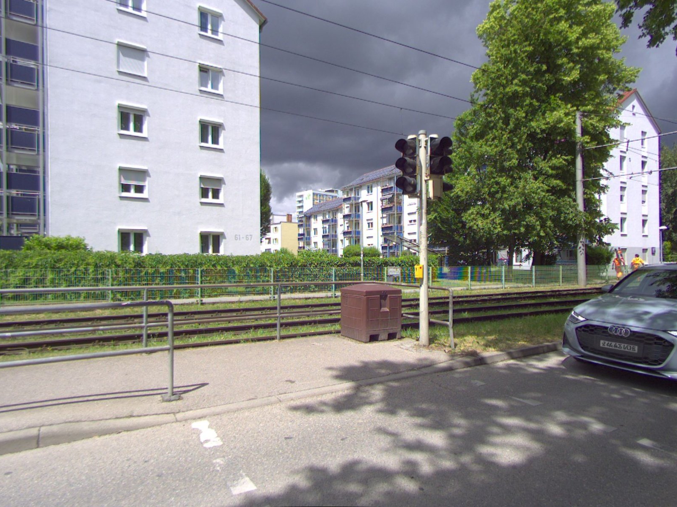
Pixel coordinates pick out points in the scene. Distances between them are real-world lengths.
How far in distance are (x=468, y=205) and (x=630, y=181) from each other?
26303 millimetres

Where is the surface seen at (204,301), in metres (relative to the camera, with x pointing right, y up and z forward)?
(-4.17, -1.44, 12.84)

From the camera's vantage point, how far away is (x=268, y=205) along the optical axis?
41457mm

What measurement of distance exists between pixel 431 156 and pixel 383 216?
59.8m

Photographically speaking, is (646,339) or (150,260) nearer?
(646,339)

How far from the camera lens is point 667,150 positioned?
65750mm

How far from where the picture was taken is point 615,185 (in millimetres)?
39410

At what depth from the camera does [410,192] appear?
244 inches

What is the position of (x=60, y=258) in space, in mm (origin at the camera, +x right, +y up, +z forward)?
(-8783, -157, 12903)

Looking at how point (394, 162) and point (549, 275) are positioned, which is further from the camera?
point (549, 275)

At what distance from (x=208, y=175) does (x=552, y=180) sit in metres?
19.6

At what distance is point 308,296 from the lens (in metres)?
14.8

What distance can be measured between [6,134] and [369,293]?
18.9 metres

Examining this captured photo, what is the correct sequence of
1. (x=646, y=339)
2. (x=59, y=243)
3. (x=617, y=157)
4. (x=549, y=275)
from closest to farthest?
1. (x=646, y=339)
2. (x=59, y=243)
3. (x=549, y=275)
4. (x=617, y=157)

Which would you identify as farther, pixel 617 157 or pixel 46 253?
pixel 617 157

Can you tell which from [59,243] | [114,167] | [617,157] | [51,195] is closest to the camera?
[59,243]

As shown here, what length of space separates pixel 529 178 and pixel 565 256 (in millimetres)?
17752

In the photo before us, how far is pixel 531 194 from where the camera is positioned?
2382cm

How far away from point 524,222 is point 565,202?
2478 millimetres

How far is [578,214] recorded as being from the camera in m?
24.3

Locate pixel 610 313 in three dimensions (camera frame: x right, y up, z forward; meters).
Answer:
(3.61, -0.77, 5.65)

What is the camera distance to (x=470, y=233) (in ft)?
84.7

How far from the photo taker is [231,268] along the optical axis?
15.5 metres
